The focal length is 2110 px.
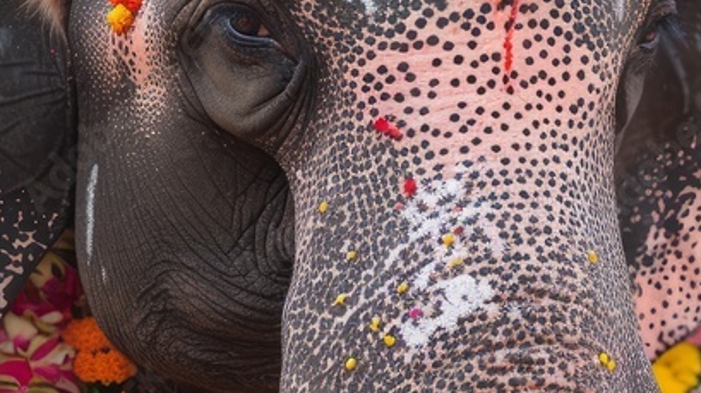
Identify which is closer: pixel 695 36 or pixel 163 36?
pixel 163 36

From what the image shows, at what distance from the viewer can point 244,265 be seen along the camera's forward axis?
282cm

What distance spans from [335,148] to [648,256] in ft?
2.79

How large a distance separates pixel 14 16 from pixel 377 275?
969 millimetres

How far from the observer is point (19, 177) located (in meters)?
3.15

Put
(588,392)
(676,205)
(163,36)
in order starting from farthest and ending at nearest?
1. (676,205)
2. (163,36)
3. (588,392)

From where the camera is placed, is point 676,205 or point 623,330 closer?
point 623,330

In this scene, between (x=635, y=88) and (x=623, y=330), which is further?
(x=635, y=88)

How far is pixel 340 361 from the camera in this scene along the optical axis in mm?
2434

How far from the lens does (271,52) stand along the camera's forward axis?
2682 mm

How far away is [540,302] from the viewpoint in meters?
2.36

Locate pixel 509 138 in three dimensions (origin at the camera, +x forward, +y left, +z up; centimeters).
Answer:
(249, -19, 7)

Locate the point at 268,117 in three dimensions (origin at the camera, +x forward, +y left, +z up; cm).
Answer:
(268, 10, 10)

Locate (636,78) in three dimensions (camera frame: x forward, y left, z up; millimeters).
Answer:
(2906, -397, 164)

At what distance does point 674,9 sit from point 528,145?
61 cm

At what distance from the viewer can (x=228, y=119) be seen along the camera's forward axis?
8.93 feet

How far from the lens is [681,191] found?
3.31 metres

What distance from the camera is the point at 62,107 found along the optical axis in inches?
123

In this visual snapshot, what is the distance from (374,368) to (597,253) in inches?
12.1

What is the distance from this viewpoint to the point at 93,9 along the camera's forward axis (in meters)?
2.96

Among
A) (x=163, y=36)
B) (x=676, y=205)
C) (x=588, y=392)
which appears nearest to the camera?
(x=588, y=392)

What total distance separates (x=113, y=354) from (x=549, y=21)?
105cm

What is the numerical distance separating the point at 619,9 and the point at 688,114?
27.8 inches
